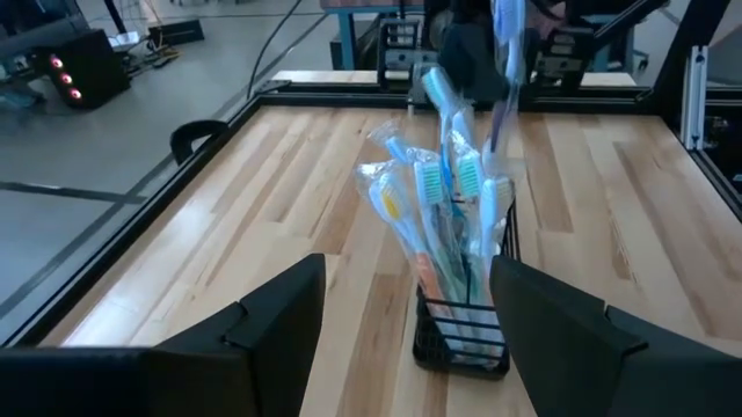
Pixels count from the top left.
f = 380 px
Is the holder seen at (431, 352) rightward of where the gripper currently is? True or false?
True.
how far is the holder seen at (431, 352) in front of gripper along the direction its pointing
16.0cm.
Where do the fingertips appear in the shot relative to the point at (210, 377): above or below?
Above.
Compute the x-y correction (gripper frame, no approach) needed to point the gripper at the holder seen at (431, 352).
Right: 3.9cm, then down: 16.5cm.
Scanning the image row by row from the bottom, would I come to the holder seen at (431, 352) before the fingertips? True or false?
True.
